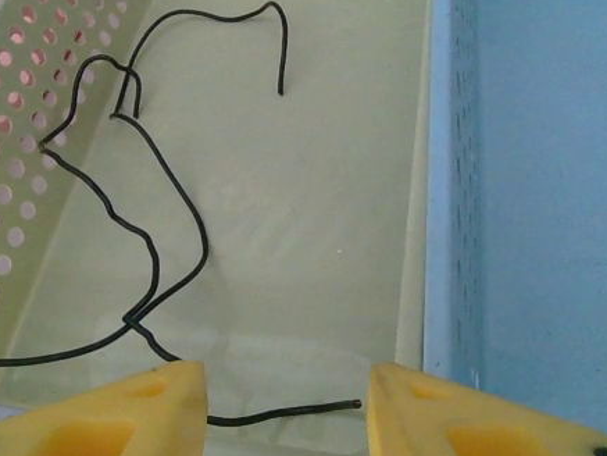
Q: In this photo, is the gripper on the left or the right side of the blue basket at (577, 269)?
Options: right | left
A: left
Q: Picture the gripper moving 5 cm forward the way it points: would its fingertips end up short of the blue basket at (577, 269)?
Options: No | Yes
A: Yes
